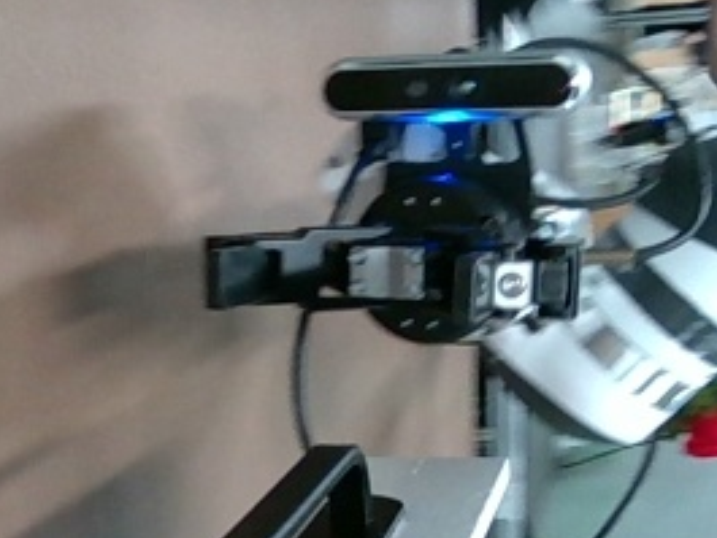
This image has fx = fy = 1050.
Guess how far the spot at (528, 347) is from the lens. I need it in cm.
58.5
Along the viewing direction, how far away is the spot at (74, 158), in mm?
439
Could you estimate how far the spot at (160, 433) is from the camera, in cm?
51.9
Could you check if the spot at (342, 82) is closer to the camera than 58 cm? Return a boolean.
true
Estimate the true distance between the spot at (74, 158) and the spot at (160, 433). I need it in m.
0.153
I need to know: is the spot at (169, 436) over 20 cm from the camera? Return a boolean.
true
